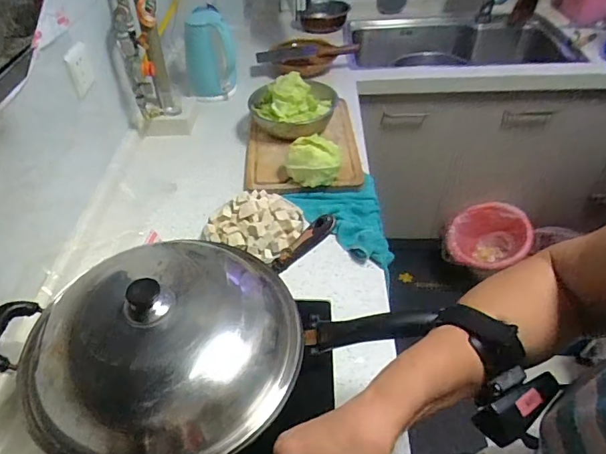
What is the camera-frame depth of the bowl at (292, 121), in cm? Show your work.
Edges: (247, 101), (337, 101)
True size across the view ≈ 21.8 cm
Apparent size = 337 - 247 = 90 px
Focal length ≈ 450 px
Distance = focal length · true size / apparent size = 450 · 21.8 / 90 = 109.0 cm
